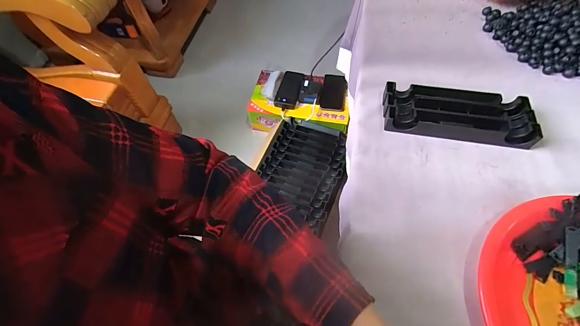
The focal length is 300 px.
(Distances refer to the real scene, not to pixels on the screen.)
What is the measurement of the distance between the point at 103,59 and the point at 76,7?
15.7 centimetres

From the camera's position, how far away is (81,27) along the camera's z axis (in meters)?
0.642

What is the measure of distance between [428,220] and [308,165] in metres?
0.447

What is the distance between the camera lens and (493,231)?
0.345m

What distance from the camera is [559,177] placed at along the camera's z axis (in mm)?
394

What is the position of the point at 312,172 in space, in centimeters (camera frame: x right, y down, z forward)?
(6.0, 2.6, 78.2)

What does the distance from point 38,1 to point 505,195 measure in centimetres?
90.4

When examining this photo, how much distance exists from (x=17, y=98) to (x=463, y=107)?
0.484 meters

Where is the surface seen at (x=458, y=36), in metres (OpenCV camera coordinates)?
(0.316, -0.237, 0.553)

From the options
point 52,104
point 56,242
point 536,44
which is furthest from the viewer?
point 536,44

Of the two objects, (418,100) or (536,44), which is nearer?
(418,100)

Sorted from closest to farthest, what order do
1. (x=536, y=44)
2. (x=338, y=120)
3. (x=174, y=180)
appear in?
(x=174, y=180), (x=536, y=44), (x=338, y=120)

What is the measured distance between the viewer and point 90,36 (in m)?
0.728

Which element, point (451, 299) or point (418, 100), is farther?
point (418, 100)

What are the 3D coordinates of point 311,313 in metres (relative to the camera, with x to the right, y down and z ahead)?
(0.017, 0.117, 0.230)

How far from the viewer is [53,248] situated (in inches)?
6.39

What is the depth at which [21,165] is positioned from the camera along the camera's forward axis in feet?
0.528

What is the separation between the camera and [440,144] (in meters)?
0.425

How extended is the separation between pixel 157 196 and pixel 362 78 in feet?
1.286

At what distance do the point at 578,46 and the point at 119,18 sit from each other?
144.0 centimetres

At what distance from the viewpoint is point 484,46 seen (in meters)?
0.536

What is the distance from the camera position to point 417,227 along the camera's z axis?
36.4cm

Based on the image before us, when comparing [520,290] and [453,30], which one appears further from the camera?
[453,30]
